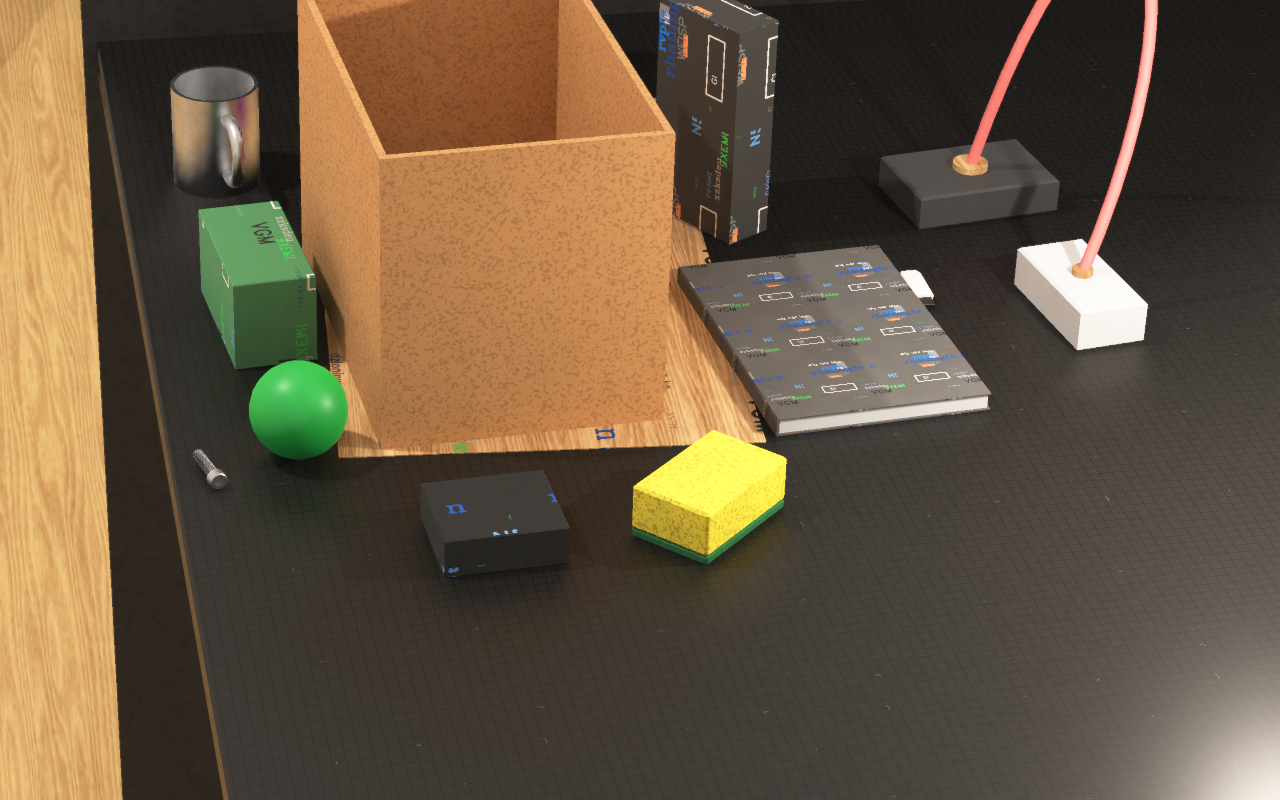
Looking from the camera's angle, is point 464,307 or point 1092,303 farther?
point 1092,303

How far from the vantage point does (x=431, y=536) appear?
2.22 metres

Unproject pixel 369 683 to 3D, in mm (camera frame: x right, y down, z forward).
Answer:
(-165, 173, 2083)

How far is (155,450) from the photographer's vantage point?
3.10m

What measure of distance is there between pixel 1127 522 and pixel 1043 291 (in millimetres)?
290

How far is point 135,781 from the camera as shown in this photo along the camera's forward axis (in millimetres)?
3278

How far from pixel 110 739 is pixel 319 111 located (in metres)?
1.18

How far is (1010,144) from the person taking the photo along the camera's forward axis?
2.71m

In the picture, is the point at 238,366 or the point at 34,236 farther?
the point at 34,236

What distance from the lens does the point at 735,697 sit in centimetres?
208.3

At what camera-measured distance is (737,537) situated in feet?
7.33

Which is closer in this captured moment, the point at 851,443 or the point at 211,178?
the point at 851,443

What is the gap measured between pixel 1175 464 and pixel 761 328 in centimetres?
32.0

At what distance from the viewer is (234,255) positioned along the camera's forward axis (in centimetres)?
241.7

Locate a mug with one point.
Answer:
(215, 131)

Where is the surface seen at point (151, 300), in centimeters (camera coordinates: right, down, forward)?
(-35.8, -7.3, 249.7)

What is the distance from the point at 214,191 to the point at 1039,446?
697 mm

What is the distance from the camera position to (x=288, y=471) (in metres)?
2.29

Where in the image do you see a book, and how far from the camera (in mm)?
(831, 340), 2449 mm
